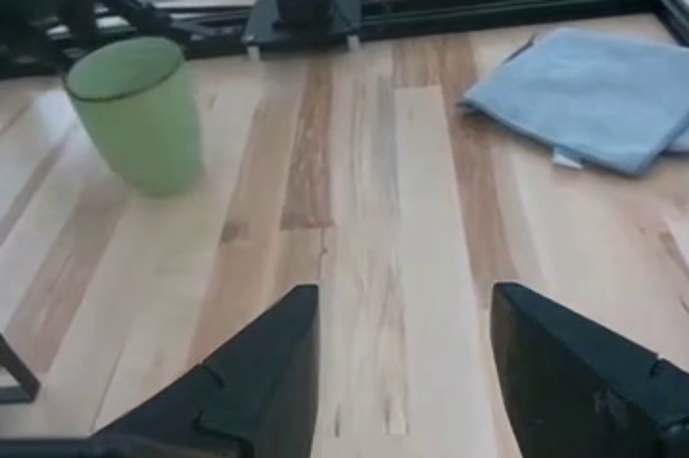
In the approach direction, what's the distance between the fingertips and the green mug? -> approx. 0.345 m
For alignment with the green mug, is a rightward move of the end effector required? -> no
